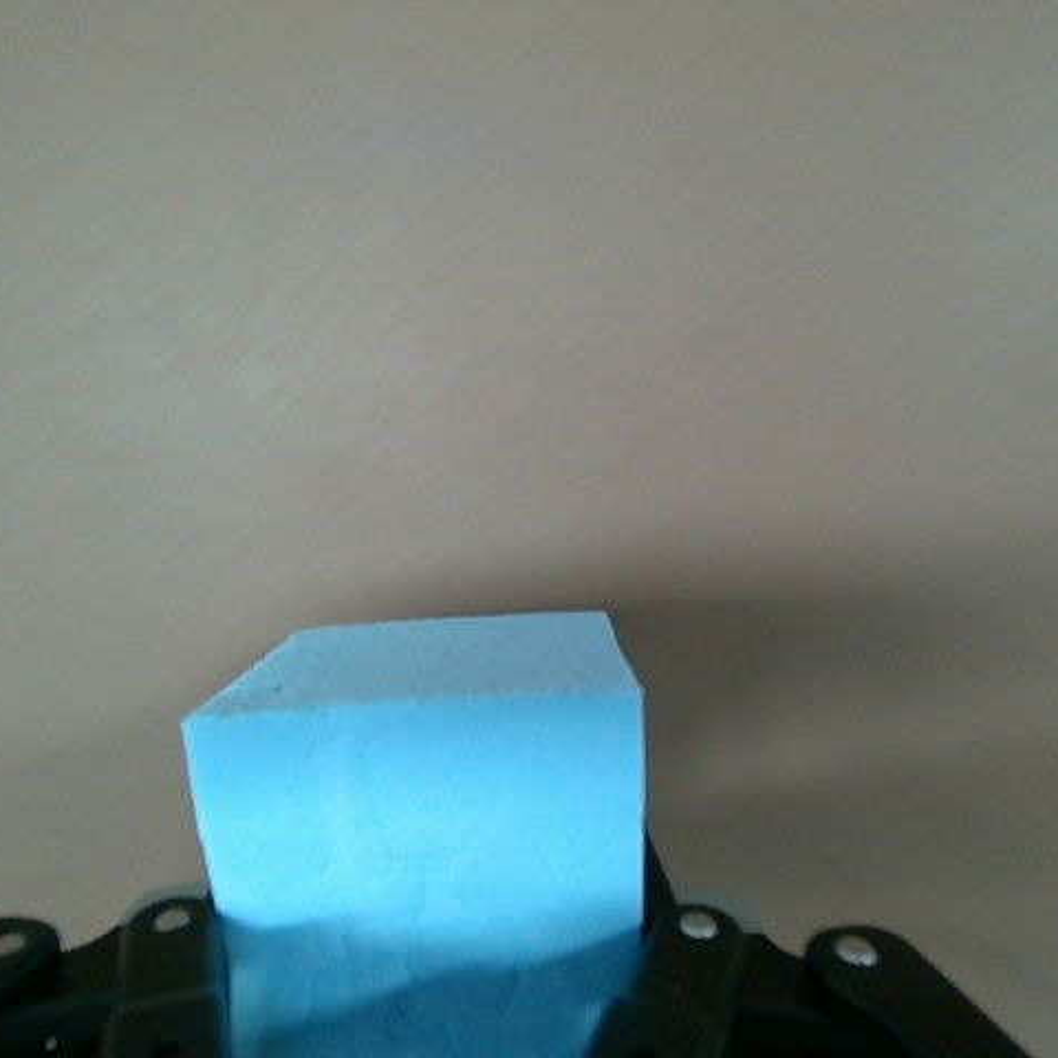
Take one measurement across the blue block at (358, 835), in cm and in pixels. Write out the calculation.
True size ≈ 5.7 cm
Edge pixels: (201, 835), (642, 835)
Apparent size = 642 - 201 = 441 px
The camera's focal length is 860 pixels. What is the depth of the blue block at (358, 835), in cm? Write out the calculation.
Distance from the camera = focal length × true size / apparent size = 860 × 5.7 / 441 = 11.1 cm
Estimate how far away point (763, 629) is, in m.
0.176
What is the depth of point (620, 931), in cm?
11.4
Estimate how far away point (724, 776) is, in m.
0.177
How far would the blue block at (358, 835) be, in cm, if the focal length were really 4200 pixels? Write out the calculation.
Distance from the camera = focal length × true size / apparent size = 4200 × 5.7 / 441 = 54.3 cm
